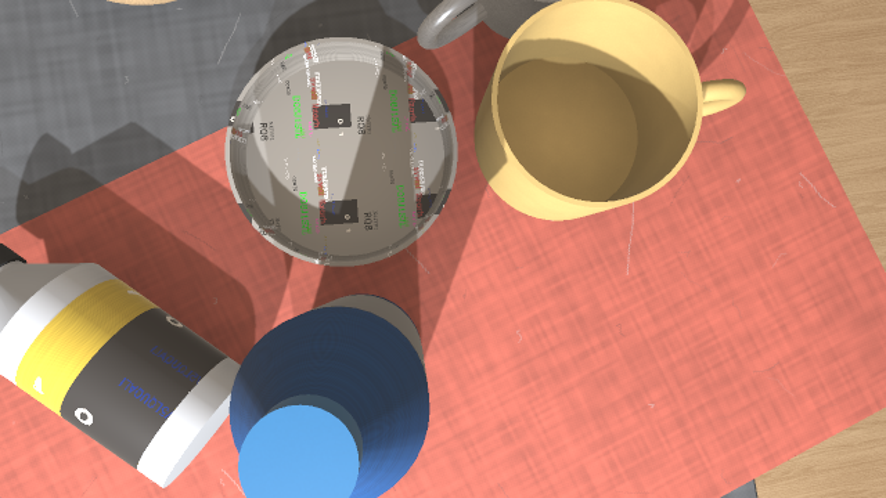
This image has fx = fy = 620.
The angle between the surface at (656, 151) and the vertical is 0°.
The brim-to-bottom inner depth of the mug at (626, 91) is 7.6 cm.
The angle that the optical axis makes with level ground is 86°.
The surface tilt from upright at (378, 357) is 28°.
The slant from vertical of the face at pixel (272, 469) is 90°.
